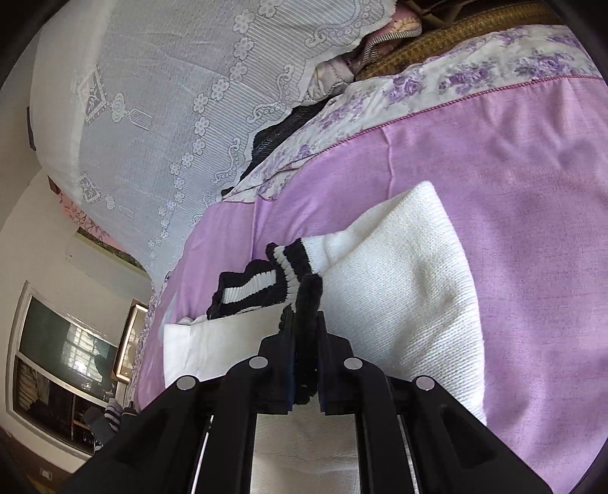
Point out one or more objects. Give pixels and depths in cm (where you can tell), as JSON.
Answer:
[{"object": "striped cuff", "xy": [262, 281], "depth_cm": 25.2}, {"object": "sweater", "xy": [410, 289], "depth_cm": 11.0}, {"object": "window", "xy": [61, 365]}]

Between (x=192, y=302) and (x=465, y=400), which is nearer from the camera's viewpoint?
(x=465, y=400)

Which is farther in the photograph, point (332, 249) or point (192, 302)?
point (192, 302)

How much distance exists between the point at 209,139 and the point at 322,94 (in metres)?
0.291

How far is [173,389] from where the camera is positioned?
0.061 metres

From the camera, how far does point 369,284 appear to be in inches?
5.21

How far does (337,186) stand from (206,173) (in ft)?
1.595

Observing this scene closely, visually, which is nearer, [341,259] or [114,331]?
[341,259]

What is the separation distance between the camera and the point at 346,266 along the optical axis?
0.153 meters

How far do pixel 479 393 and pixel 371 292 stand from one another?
0.082 meters

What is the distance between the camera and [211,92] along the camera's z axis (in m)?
0.371

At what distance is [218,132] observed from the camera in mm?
464

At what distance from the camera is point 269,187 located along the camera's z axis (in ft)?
1.209

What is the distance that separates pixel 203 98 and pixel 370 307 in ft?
1.713

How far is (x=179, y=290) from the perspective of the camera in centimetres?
41.1

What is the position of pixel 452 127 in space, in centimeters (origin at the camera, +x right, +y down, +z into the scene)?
(11.3, -10.2, 13.4)

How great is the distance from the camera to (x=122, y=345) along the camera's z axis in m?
1.211

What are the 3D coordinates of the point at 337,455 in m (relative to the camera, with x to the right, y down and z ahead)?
(0.017, 0.107, 0.094)
